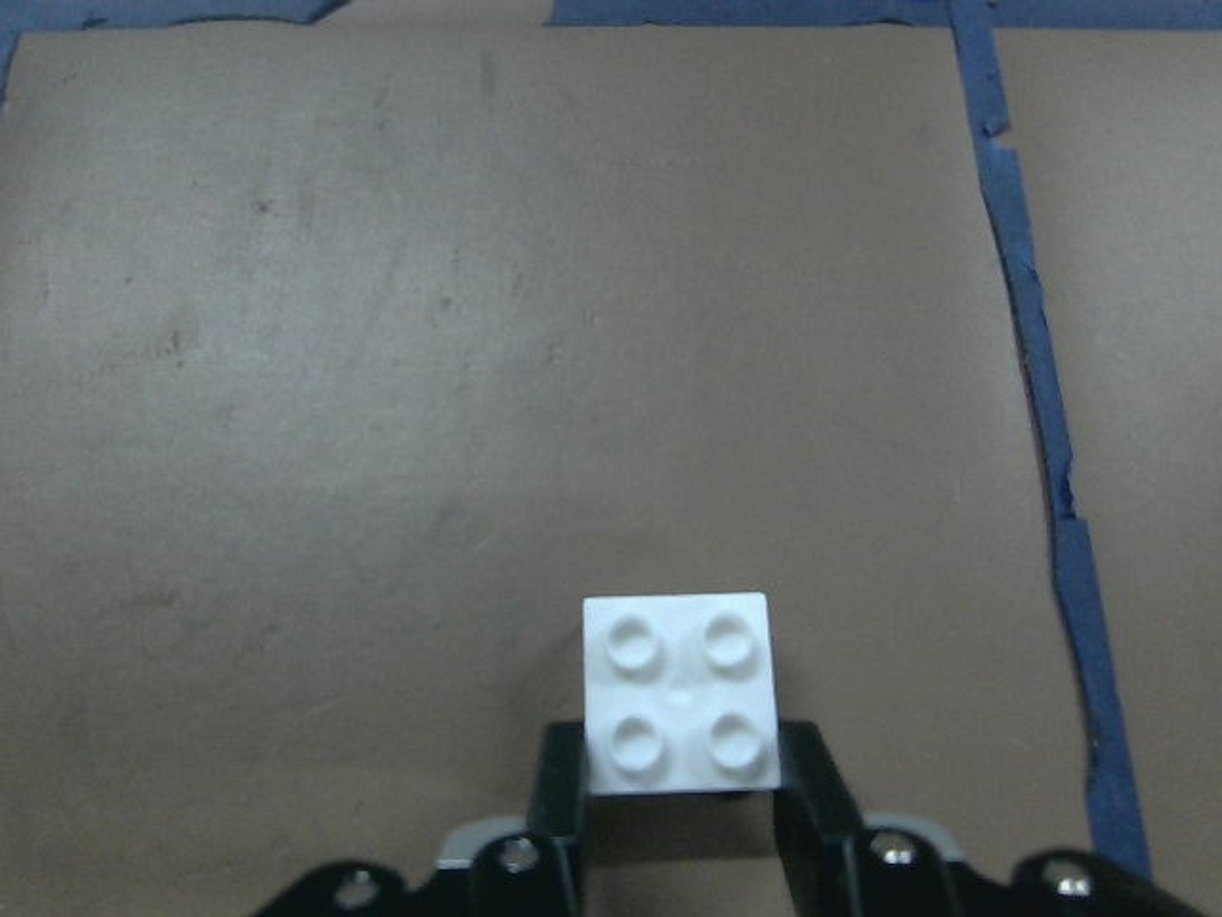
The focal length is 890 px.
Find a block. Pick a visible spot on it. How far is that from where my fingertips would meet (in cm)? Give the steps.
Where the fingertips would meet: at (680, 778), depth ≈ 16.0 cm
Block: at (680, 696), depth ≈ 14.7 cm
Ahead = object depth - fingertip depth = 14.7 - 16.0 = -1.3 cm
Right of the fingertips ≈ -0.1 cm
Down from the fingertips ≈ -1.8 cm
Total distance = √(ahead² + right² + down²) = √((-1.3)² + (-0.1)² + (-1.8)²) = 2.2 cm
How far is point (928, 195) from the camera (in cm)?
20.7
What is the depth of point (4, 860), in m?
0.158
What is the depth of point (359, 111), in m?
0.212
